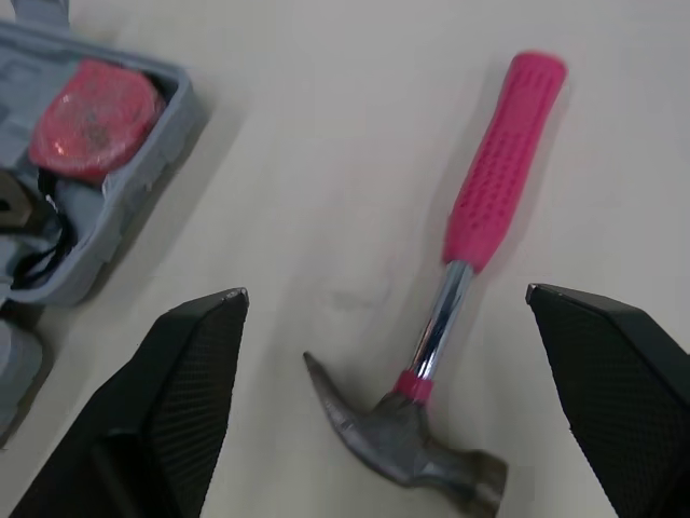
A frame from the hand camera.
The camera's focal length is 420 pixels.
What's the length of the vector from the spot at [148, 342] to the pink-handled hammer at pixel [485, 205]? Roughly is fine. Roughly 13cm
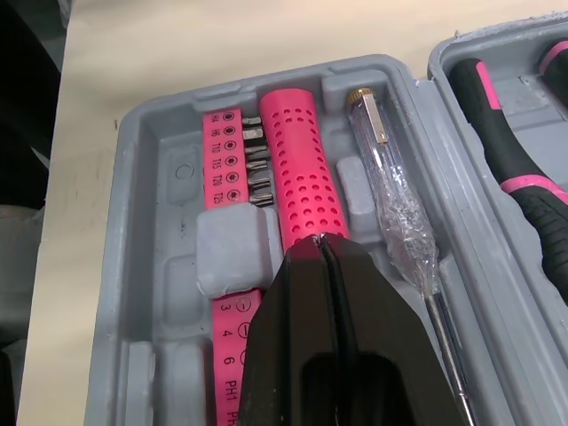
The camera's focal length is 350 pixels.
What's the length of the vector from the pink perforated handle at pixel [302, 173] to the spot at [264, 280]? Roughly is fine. Roughly 4cm
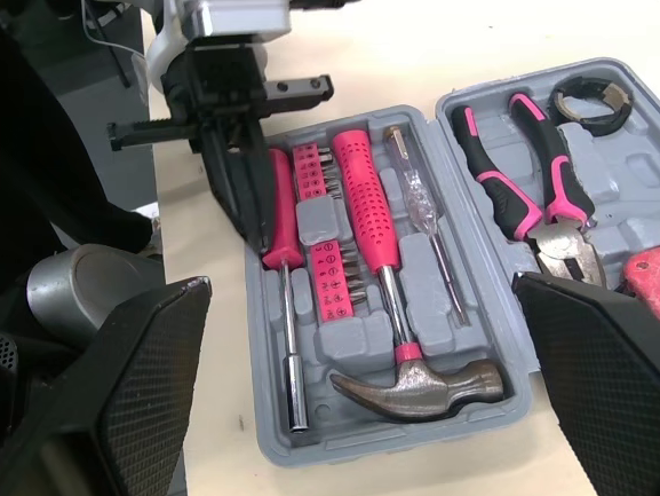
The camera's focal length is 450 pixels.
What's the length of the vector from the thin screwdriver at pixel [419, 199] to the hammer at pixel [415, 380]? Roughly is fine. Roughly 10cm
